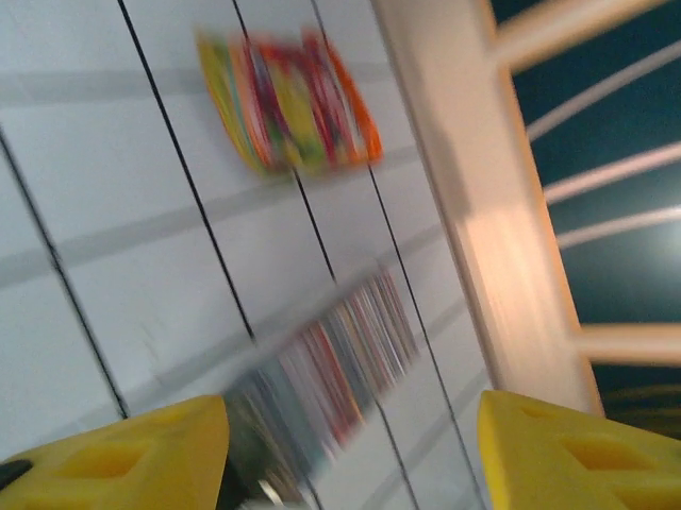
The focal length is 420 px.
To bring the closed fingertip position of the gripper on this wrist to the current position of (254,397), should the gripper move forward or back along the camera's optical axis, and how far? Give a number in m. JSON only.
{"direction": "forward", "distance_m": 0.167}

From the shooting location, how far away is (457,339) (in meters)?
0.52

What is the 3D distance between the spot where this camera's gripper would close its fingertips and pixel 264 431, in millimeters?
191

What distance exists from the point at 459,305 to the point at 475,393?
113 millimetres

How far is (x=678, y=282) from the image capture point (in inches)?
16.62

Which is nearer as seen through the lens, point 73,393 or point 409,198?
point 73,393

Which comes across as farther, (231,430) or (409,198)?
(409,198)

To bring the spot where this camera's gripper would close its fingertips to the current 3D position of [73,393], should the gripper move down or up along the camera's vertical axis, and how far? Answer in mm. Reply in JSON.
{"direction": "down", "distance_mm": 44}

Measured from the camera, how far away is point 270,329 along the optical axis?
33.5 centimetres

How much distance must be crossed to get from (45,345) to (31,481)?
0.22 meters

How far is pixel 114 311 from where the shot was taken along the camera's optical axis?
0.864ft

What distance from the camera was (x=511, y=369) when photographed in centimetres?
57.0

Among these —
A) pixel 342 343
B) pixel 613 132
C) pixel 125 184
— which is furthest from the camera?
pixel 613 132

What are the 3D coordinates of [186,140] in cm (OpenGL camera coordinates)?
(-11.4, 8.9, -31.2)

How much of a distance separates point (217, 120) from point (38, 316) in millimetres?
186

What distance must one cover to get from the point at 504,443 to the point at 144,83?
319 mm

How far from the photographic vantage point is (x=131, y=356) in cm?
26.6

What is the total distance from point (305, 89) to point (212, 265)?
0.525 feet

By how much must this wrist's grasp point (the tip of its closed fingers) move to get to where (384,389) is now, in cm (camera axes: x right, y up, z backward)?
(3.4, -7.0, -24.4)

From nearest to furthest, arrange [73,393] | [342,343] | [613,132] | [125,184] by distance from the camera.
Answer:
1. [73,393]
2. [125,184]
3. [342,343]
4. [613,132]

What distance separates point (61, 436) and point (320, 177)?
0.28 m

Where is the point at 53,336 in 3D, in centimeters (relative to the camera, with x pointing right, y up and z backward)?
(-16.5, -4.4, -24.0)

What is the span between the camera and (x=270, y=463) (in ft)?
0.87

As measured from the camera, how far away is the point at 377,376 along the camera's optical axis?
333mm

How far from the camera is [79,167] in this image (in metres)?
0.26

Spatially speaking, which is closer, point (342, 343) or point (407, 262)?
point (342, 343)

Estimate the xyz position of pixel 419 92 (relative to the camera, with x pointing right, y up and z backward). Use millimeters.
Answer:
(100, 209, -526)
